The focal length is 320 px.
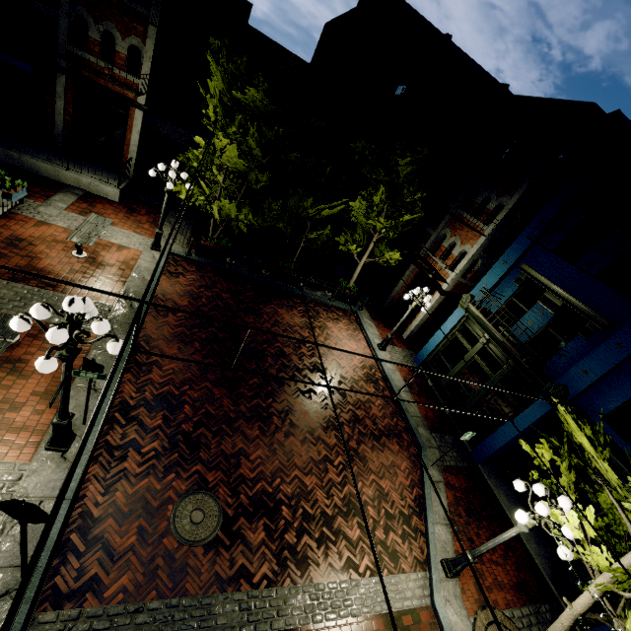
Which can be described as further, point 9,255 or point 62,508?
point 9,255

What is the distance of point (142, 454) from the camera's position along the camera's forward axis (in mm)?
6965

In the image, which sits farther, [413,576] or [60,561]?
[413,576]

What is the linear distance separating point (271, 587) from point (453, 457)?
7.83 meters

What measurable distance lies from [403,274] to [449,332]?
18.8 feet

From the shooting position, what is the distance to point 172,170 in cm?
1150

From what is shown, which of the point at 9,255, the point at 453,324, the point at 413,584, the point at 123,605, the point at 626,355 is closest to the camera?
the point at 123,605

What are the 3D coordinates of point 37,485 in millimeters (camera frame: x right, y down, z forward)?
(-4969, 3045, 5648)

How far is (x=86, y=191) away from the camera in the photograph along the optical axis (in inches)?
559

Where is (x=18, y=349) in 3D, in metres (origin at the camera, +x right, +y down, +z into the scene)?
(-6.96, 0.80, 7.38)

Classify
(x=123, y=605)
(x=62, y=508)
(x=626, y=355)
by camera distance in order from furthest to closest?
(x=626, y=355) > (x=62, y=508) > (x=123, y=605)

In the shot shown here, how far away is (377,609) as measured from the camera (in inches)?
263

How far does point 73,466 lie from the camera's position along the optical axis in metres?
1.45

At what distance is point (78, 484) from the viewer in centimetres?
186

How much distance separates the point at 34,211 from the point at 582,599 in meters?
18.7

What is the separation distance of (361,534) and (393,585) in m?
1.15

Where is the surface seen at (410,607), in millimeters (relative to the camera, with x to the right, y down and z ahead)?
(2112, 6490, 7004)

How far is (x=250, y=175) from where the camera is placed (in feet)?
42.2

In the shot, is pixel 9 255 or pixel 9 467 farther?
pixel 9 255

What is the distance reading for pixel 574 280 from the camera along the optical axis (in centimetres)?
1066

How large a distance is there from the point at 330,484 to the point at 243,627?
11.6ft

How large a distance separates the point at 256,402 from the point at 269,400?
0.45m

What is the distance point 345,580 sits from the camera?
6.84 metres
